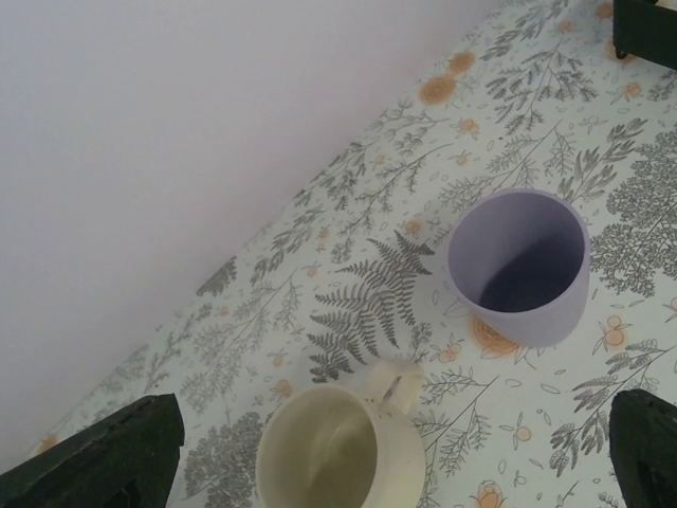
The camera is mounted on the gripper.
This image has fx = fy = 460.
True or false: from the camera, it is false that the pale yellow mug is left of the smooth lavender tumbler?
False.

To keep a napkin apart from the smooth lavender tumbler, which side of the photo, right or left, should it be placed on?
Left.

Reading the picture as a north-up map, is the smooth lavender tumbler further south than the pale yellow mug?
No.

